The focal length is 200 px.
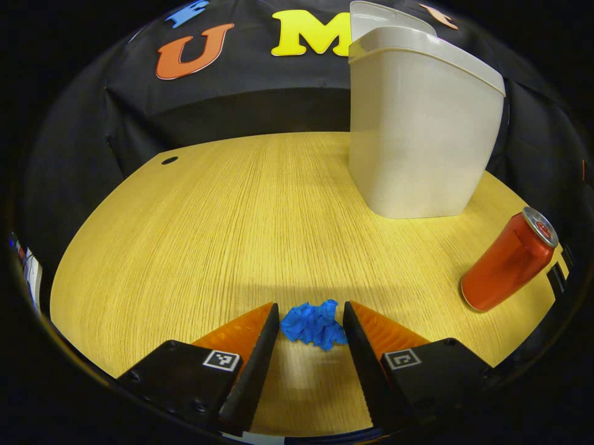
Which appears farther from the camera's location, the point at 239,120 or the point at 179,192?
the point at 239,120

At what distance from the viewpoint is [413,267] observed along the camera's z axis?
0.561 ft

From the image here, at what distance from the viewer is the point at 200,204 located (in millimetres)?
278

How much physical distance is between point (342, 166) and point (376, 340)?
1.121 feet

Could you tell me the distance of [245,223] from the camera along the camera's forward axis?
23.9 cm

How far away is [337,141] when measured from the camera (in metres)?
0.495

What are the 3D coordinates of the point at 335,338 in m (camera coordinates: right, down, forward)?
(0.027, 0.101, 0.125)

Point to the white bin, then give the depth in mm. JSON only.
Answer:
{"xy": [423, 136], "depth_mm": 146}

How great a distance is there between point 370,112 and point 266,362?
0.276 meters

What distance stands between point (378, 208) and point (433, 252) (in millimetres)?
92

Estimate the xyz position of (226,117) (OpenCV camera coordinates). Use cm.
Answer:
(-23.0, -37.7, 51.9)

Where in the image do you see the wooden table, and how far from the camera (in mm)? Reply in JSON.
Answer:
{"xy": [216, 235], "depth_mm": 223}

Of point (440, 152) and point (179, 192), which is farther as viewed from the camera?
point (179, 192)

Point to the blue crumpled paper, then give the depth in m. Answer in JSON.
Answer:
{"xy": [314, 324], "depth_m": 0.134}

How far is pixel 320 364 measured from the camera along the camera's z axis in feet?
0.366

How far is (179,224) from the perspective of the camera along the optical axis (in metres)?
0.243

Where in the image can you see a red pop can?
[507, 259]

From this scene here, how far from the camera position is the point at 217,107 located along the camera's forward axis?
0.486 meters

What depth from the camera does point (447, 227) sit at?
8.40 inches

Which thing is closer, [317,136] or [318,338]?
[318,338]

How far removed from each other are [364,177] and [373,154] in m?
0.056
